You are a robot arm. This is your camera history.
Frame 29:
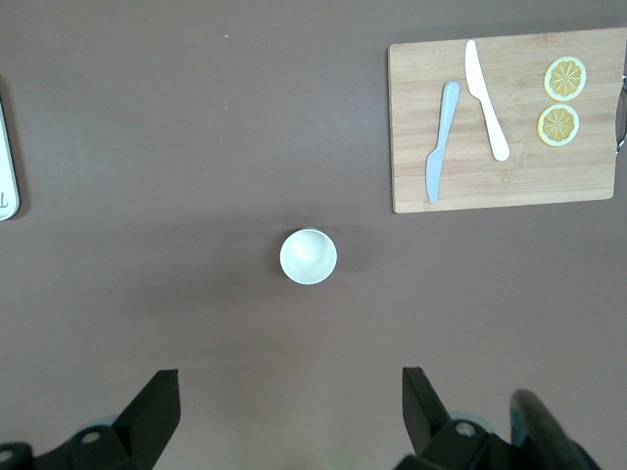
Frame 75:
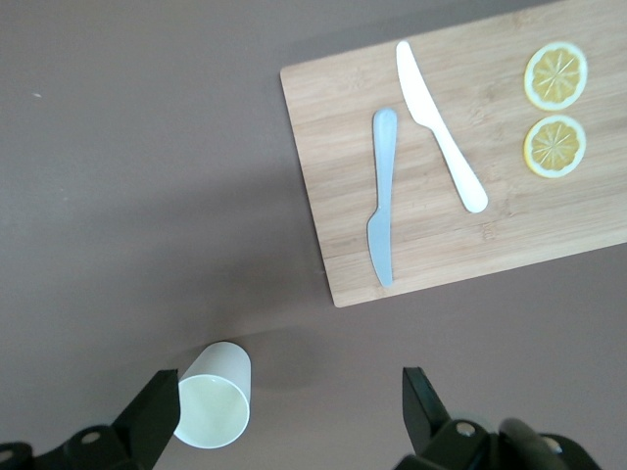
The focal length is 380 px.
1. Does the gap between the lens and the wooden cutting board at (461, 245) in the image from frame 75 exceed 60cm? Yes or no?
No
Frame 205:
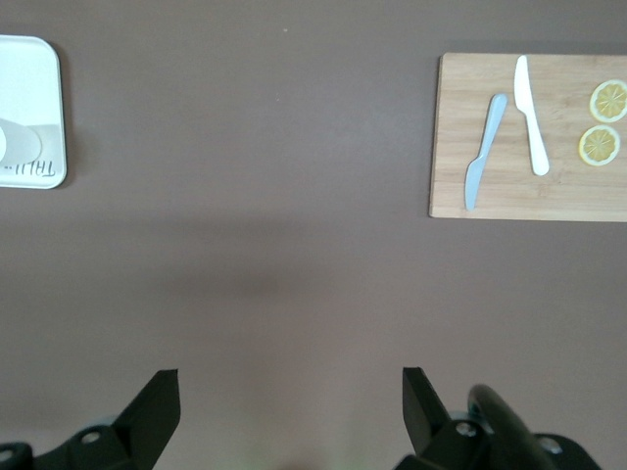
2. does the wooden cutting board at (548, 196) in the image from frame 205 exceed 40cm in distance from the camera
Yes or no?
Yes
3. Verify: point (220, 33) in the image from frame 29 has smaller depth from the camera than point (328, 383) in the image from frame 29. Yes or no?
Yes
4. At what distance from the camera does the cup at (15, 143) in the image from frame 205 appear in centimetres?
53.5cm
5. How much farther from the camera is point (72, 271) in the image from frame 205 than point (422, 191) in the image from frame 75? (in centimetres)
24.9cm
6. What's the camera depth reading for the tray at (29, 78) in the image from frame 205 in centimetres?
56.6cm
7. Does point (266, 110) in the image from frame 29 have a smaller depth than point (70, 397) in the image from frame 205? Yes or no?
Yes
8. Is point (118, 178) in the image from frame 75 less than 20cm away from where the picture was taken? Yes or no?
No
